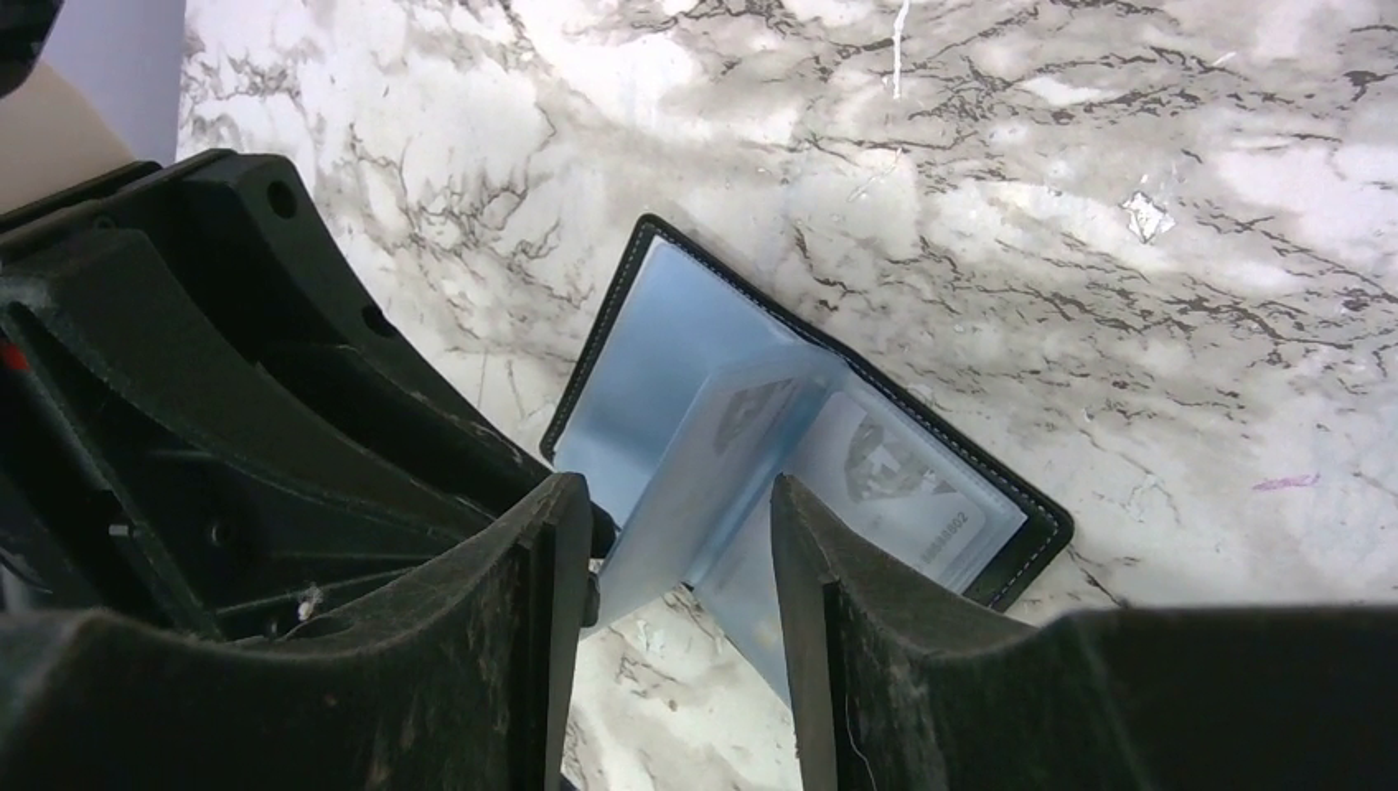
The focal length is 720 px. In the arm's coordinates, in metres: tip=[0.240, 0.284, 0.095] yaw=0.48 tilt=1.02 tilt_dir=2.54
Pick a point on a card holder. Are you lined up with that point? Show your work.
Card holder: pixel (721, 399)
Spot straight below the gripper: (844, 458)
Offset right in the picture ≈ -0.004 m
Offset up in the picture ≈ 0.018 m
Picture right, in the arm's axes = (cos(yaw), sin(yaw)) = (cos(0.48), sin(0.48)) = (0.887, 0.462)
Picture up, in the arm's axes = (-sin(yaw), cos(yaw)) = (-0.462, 0.887)
Move = offset right × picture right + offset up × picture up = -0.004 × (0.887, 0.462) + 0.018 × (-0.462, 0.887) = (-0.012, 0.014) m
Target = tip + move = (0.240, 0.284) + (-0.012, 0.014) = (0.228, 0.298) m
Length of the move = √((-0.012)² + 0.014²) = 0.018 m
Lined up (within 0.02 m)? 0.018 < 0.02, so yes
